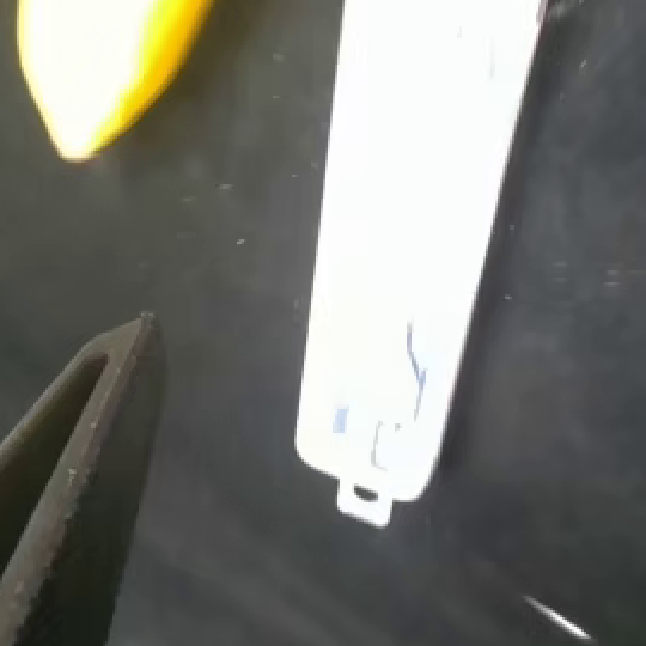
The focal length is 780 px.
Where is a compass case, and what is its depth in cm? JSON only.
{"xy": [417, 214], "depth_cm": 16.5}
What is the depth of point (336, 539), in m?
0.228
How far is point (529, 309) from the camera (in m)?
0.172
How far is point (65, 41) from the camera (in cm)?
16.4
